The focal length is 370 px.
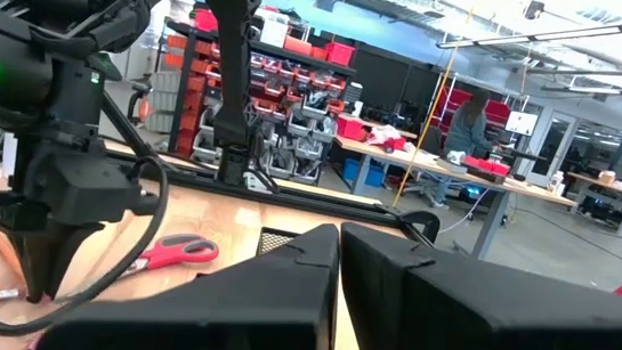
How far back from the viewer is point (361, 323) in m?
0.080

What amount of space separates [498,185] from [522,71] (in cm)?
313.9

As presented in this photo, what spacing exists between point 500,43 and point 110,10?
17.635 ft

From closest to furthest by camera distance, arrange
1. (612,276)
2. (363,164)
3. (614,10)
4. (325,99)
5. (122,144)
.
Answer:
(122,144) < (325,99) < (363,164) < (612,276) < (614,10)

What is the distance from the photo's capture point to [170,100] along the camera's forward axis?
2.431m

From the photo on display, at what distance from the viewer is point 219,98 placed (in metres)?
2.269

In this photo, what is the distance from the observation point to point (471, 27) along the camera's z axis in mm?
4676

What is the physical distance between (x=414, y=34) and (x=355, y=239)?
17.016 ft

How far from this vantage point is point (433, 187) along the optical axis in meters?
3.810

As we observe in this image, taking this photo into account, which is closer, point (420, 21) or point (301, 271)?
point (301, 271)

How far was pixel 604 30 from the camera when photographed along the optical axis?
13.122ft

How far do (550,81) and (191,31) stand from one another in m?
4.610

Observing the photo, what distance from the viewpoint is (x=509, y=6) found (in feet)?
14.199

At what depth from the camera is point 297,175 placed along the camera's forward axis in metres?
2.297

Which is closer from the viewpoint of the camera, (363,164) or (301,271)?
(301,271)

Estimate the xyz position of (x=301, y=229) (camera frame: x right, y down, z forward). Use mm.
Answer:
(-16, 93, 627)

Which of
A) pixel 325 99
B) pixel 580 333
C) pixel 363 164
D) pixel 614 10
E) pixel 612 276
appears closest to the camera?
pixel 580 333

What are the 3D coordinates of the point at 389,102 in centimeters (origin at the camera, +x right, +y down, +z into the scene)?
(90.9, -84.8, 431.5)

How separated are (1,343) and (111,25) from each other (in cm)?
25.3

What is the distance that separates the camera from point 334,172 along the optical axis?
12.005 feet

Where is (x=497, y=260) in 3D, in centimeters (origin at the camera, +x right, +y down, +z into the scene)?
(155.2, 71.6, 311.6)

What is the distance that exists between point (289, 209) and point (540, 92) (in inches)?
207.11

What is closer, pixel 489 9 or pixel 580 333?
pixel 580 333
